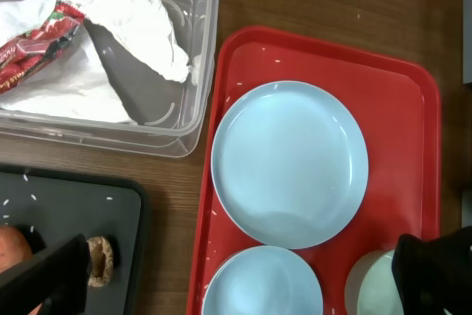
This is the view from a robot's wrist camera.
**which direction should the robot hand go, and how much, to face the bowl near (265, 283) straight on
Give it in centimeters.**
Right: 2.2 cm, down: 21.9 cm.

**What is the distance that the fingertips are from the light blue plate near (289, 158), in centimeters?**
Around 28.4 cm.

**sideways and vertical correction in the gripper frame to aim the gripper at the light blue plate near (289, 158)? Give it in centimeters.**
Right: 5.2 cm, down: 11.6 cm.

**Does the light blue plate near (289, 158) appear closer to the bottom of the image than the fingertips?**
No.

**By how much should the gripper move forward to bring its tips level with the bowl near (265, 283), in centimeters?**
Around 16.8 cm.

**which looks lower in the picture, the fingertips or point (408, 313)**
Point (408, 313).

